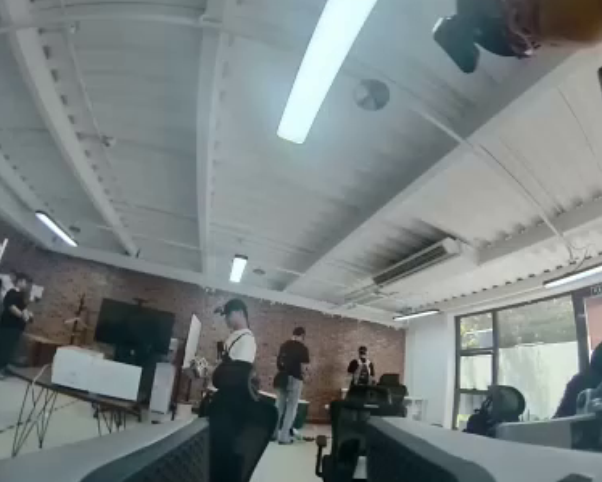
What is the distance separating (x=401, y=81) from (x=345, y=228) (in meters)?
1.86

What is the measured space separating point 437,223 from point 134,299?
199.18 inches

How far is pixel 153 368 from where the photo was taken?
3393 mm

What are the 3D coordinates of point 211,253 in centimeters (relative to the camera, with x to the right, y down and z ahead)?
(-156.1, 19.1, 416.0)

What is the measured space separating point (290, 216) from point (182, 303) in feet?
9.46

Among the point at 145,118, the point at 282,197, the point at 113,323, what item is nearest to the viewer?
the point at 145,118

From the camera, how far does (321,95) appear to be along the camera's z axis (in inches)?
50.00

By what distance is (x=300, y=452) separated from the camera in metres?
2.55

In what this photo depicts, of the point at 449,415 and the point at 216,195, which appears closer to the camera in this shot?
the point at 216,195

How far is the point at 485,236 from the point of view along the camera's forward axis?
9.109 ft

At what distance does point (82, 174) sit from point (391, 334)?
21.318 feet

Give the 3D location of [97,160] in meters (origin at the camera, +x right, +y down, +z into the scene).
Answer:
(-2.301, -1.047, 2.368)

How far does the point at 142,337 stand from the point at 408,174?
14.089ft

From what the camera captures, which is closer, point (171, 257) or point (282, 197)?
point (282, 197)

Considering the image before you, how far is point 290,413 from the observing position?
294.0cm

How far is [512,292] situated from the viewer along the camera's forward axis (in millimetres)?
3511

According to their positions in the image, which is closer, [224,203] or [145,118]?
[145,118]

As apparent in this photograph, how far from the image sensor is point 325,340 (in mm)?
4920

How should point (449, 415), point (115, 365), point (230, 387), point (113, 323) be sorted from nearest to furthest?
1. point (230, 387)
2. point (115, 365)
3. point (113, 323)
4. point (449, 415)

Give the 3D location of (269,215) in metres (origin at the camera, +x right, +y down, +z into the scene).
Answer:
(-0.389, -0.327, 3.096)

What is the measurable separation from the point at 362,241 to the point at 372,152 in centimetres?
144.7

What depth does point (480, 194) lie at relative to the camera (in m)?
2.24

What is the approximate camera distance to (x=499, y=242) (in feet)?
9.24
